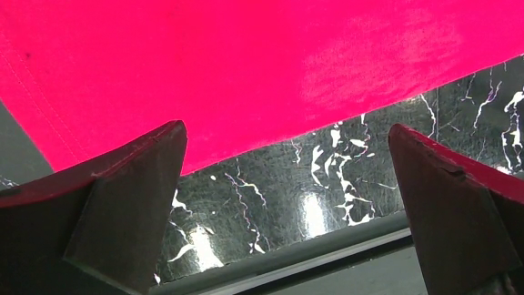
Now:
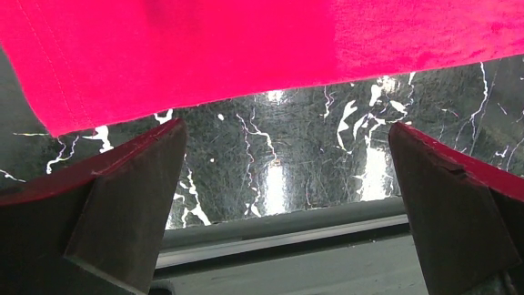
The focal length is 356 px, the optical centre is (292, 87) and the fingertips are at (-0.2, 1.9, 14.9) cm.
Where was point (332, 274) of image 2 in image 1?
out of view
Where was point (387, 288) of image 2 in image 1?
out of view
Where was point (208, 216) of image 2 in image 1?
[220, 259]
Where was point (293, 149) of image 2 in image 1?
[278, 193]
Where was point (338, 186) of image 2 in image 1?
[325, 216]
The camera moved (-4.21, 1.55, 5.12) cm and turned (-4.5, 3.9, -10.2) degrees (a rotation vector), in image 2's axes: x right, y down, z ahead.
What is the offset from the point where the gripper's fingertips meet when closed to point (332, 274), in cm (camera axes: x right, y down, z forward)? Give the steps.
In image 1: out of view, so can't triangulate
Estimated depth ≈ 28.2 cm
Right of the camera ≈ 3.2 cm
Down from the camera ≈ 15.0 cm
From the fingertips = (right, down, depth) - fingertips = (3.2, 15.0, 28.2) - (-0.2, 1.9, 14.9) = (3.4, 13.1, 13.3) cm
If I closed now, would that point be between the fingertips? no
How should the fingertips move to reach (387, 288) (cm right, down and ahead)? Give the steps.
In image 1: out of view, so can't triangulate
Estimated depth ≈ 30.6 cm
Right of the camera ≈ 8.3 cm
Down from the camera ≈ 17.5 cm
From the fingertips = (right, down, depth) - fingertips = (8.3, 17.5, 30.6) - (-0.2, 1.9, 14.9) = (8.5, 15.6, 15.7) cm
If I closed now, would that point be between the fingertips? no
